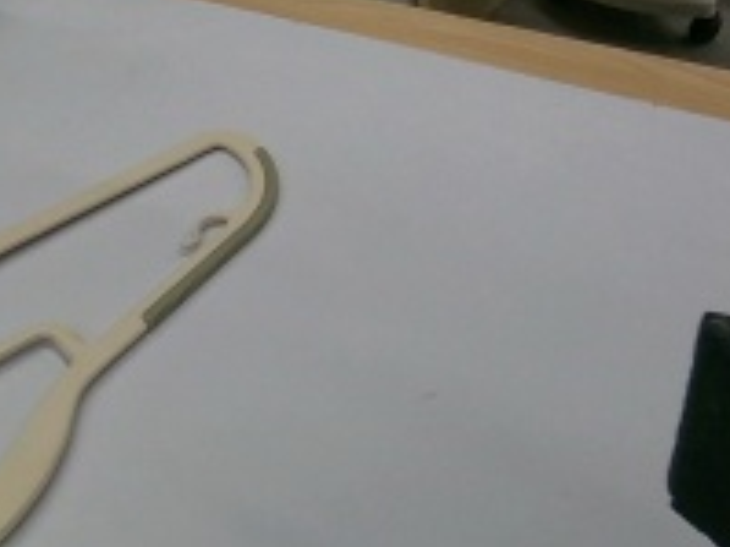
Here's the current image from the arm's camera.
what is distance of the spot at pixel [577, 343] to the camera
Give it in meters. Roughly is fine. 0.29 m.
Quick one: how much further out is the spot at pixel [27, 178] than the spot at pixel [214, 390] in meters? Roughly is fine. 0.09 m.
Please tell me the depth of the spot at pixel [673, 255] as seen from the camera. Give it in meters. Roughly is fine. 0.32 m.
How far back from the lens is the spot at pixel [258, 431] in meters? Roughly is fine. 0.25 m.
